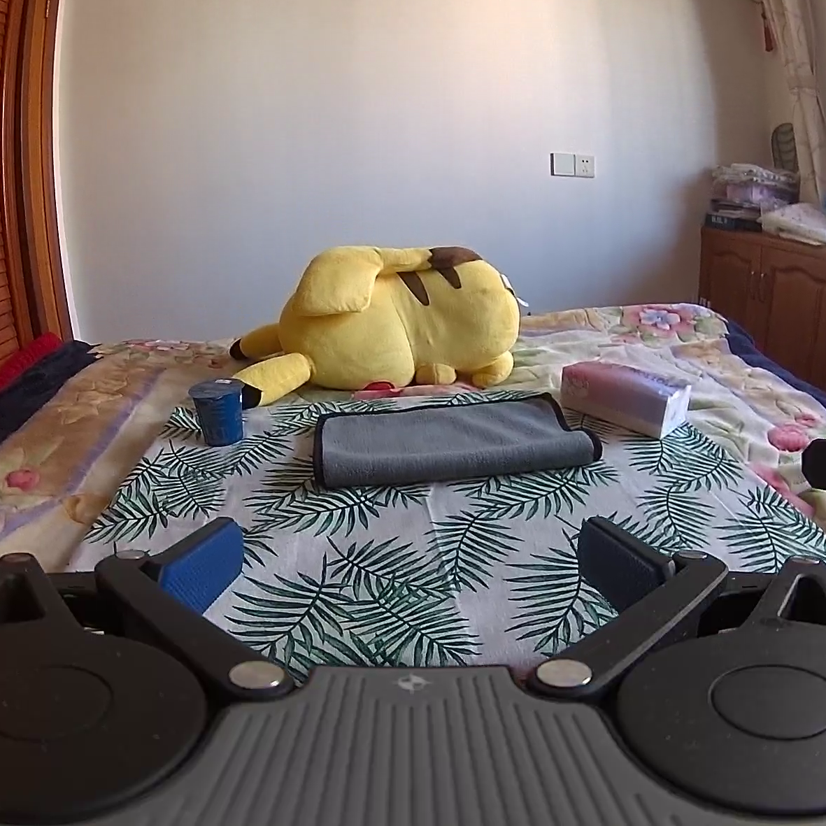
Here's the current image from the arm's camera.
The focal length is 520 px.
Where would the tissue pack land, top or bottom, once the image is given a quarter-turn counterclockwise?
top
When swapping the yellow plush toy and the blue cup, which object travels toward the left of the frame: the blue cup or the yellow plush toy?
the yellow plush toy
Panning which way, left or right, would carry the blue cup out of view before it ever reaches the centre?
right
Coming at the yellow plush toy from the side opposite the tissue pack: is that the right or left in the camera image?
left
